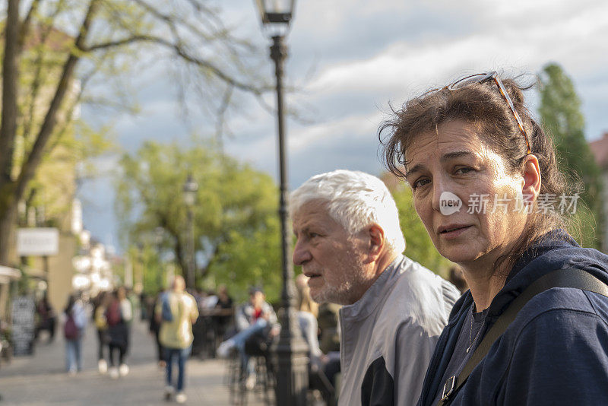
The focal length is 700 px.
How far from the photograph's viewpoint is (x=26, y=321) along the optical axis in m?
21.0

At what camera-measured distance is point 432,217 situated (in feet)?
4.85

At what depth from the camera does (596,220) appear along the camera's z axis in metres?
1.69

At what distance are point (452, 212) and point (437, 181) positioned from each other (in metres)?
0.08

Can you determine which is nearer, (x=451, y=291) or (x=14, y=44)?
(x=451, y=291)

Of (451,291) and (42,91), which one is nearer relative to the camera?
(451,291)

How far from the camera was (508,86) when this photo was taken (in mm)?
1588

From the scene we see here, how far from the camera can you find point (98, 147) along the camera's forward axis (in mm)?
21938

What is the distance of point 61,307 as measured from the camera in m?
58.5

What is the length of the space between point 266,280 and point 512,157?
21.7m

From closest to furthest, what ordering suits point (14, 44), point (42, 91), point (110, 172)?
point (14, 44) → point (42, 91) → point (110, 172)

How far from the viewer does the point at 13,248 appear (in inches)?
508

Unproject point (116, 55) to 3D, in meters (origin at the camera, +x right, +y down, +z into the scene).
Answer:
(-3.72, -2.94, 13.88)

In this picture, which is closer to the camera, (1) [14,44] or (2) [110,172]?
(1) [14,44]

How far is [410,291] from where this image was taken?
242cm

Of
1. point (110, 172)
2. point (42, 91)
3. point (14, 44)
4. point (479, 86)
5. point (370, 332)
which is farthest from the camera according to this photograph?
point (110, 172)

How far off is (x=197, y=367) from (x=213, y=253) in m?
28.8

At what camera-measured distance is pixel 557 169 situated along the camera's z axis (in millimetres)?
1549

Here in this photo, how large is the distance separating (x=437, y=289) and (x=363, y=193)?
18.4 inches

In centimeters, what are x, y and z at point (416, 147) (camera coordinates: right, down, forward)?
(25, -12, 154)

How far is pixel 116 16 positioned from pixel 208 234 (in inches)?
1286

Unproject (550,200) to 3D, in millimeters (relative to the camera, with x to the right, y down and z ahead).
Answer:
(510, -5, 1442)

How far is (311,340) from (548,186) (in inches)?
274
